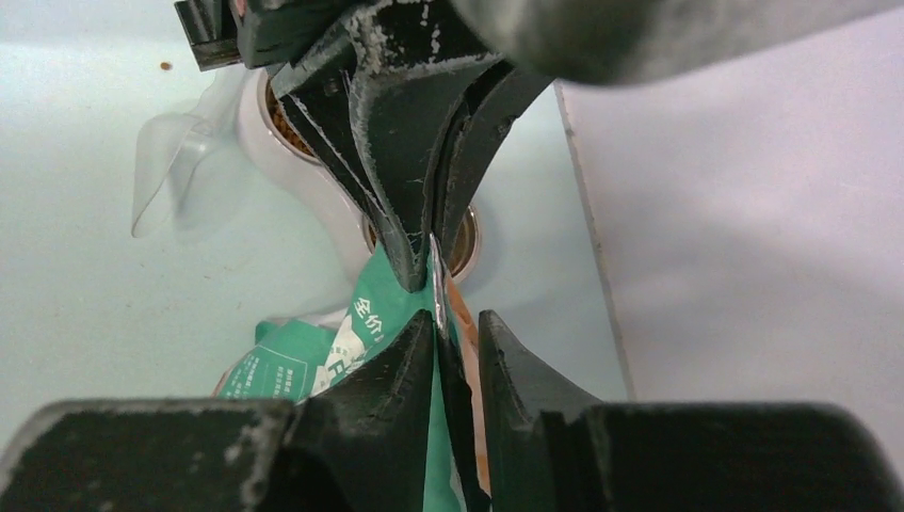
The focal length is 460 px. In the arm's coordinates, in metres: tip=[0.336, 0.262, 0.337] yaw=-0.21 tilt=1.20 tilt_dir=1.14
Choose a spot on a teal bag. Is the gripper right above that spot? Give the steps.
Teal bag: at (303, 357)
Spot straight below the gripper: (289, 355)
Error right in the image ≈ -0.023 m, ignoring height (the point only appears right of the landing spot because of the viewpoint)
Error up in the image ≈ -0.010 m
Image right, in the arm's axes = (cos(yaw), sin(yaw)) = (cos(-0.21), sin(-0.21)) = (0.978, -0.208)
Image up, in the arm's axes = (-sin(yaw), cos(yaw)) = (0.208, 0.978)
Move = error right × image right + error up × image up = -0.023 × (0.978, -0.208) + (-0.010) × (0.208, 0.978) = (-0.025, -0.005) m
Goal = tip + move = (0.336, 0.262) + (-0.025, -0.005) = (0.311, 0.257) m
Distance to move = √((-0.025)² + (-0.005)²) = 0.025 m
Lined up (within 0.02 m)? 0.025 ≥ 0.02, so no
